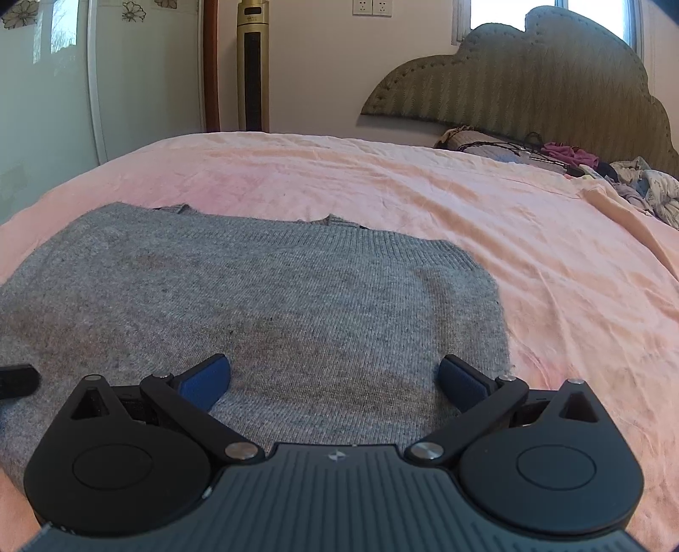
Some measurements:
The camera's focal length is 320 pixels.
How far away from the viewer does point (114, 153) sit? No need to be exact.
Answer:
79 centimeters
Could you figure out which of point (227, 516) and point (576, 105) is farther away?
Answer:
point (576, 105)
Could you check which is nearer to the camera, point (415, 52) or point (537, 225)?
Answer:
point (537, 225)
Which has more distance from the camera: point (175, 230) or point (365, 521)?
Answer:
point (175, 230)
